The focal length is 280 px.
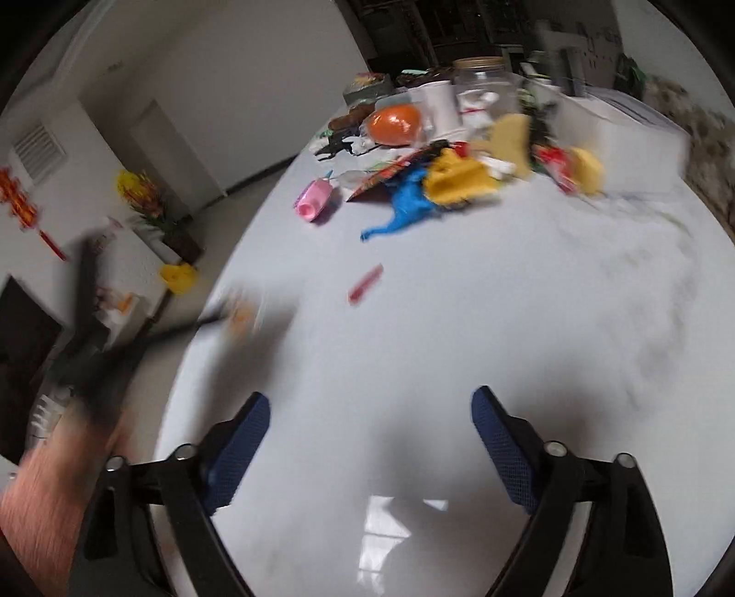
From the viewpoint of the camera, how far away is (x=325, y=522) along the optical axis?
0.518 ft

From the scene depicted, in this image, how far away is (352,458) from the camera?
0.594 feet

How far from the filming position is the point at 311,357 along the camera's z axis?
24.4 cm

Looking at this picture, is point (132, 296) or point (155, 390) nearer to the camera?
point (155, 390)

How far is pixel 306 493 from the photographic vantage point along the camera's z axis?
0.574ft

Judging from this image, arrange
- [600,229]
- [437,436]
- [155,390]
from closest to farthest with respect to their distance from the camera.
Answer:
[437,436], [600,229], [155,390]

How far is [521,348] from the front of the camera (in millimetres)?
183

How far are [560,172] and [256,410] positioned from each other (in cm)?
37.4

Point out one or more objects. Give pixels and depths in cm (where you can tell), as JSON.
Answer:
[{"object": "table", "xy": [506, 322], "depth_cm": 19.8}, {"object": "white box", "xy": [616, 147]}]

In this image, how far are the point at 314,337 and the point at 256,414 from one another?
0.160 meters

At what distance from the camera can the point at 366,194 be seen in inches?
14.68

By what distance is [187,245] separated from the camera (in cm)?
226.3

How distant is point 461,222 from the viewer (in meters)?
0.276

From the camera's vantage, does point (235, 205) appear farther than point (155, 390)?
Yes

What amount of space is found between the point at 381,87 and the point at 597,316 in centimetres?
84.8

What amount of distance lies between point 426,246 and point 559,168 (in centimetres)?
20.3

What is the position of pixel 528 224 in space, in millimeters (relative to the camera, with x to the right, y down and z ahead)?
(159, -95, 243)

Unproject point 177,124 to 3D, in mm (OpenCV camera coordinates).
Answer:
(-2482, -2495, 2317)
